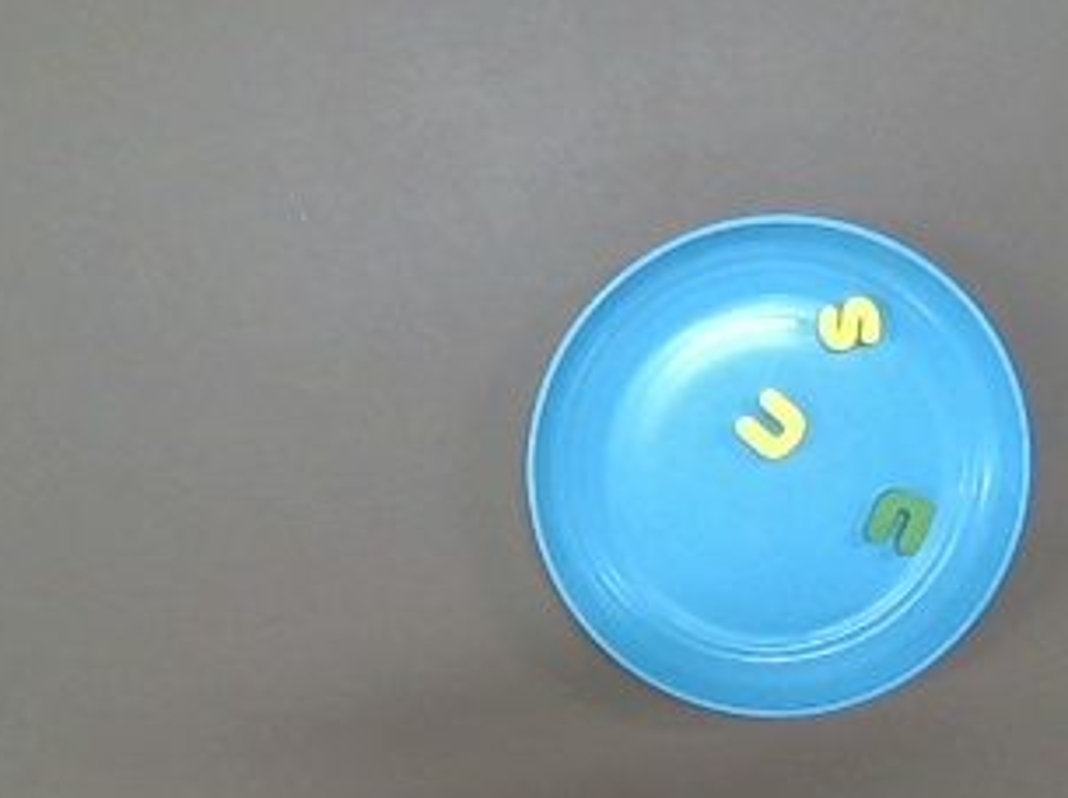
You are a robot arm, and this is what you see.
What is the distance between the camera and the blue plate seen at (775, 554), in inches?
The depth is 21.7 in.

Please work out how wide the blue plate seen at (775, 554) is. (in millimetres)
That'd be about 196 mm.

